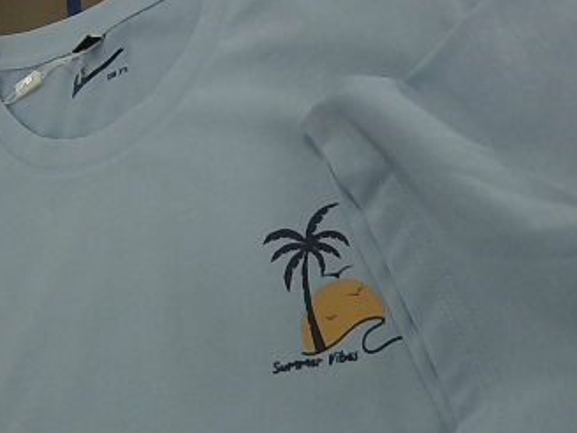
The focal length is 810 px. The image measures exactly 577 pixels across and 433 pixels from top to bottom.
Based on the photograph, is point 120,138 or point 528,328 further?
point 120,138

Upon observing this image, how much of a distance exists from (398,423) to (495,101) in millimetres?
133

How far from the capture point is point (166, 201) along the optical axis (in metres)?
0.40

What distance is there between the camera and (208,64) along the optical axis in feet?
1.34

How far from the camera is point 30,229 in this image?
17.12 inches

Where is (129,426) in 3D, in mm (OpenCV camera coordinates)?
(-73, 97, 373)

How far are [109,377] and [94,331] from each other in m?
0.03

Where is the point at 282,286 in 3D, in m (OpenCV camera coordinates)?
(-0.003, 0.030, 0.355)

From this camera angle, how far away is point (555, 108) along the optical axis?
0.31 metres

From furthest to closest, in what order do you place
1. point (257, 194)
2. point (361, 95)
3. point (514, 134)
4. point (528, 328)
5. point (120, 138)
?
point (120, 138) > point (257, 194) > point (361, 95) > point (514, 134) > point (528, 328)

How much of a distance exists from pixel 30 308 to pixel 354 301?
18.2 centimetres

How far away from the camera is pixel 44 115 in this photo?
1.490 ft

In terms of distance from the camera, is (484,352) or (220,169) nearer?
(484,352)

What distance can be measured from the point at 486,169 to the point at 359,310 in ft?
0.25

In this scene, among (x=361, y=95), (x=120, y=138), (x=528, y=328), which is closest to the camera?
(x=528, y=328)

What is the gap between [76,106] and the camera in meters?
0.45

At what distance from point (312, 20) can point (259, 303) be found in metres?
0.14

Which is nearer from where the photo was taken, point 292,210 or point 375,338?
point 375,338

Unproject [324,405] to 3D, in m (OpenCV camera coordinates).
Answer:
(0.015, 0.077, 0.331)

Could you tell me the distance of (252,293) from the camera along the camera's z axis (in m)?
0.36

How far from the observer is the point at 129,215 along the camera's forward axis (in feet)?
1.33

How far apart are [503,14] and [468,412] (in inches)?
6.27

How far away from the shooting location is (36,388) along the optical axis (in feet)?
1.33
